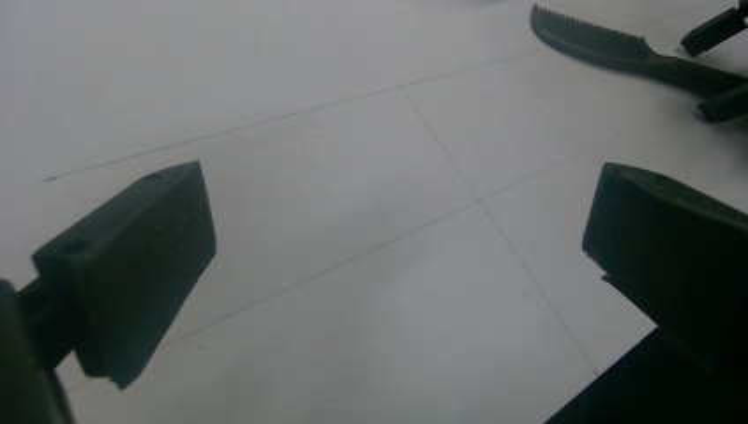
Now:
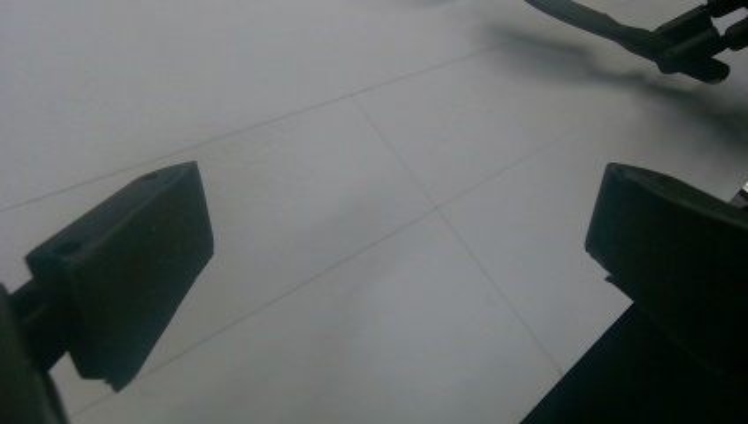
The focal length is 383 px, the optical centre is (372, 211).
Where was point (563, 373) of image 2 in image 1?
[599, 373]
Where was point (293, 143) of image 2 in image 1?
[344, 129]
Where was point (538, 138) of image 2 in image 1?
[584, 141]
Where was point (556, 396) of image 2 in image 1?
[591, 395]
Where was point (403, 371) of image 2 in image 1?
[439, 354]
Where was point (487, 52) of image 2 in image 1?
[536, 53]
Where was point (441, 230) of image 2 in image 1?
[483, 222]
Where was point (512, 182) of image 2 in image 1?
[555, 182]
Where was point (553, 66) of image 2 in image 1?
[602, 71]
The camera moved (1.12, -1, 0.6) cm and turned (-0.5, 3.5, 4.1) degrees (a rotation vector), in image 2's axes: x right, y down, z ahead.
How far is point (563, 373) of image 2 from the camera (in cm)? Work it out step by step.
Same point in image 1: (599, 373)
Lens distortion: small
With the camera's turn undone = (599, 373) rotated by (0.5, -3.5, -4.1) degrees = (578, 348)
Disparity in y = 348 - 373 = -25 px
Pixels from centre = 348 - 211 = 137 px
Depth = (focal length * move down - pixels from centre * move ahead) / disparity = (383 * (-1) - 137 * 0.6) / (-25) = (-383 - 82.2) / (-25) = -465.2 / (-25) = 18.6 cm
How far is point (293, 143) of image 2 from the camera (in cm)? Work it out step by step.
Same point in image 1: (344, 129)
Lens distortion: small
With the camera's turn undone = (344, 129) rotated by (0.5, -3.5, -4.1) degrees = (314, 128)
Disparity in x = 314 - 293 = 21 px
Pixels from centre = 314 - 372 = -58 px
Depth = (focal length * move right - pixels from centre * move ahead) / disparity = (383 * 1.12 - (-58) * 0.6) / 21 = (428.96 - (-34.8)) / 21 = 463.76 / 21 = 22.1 cm
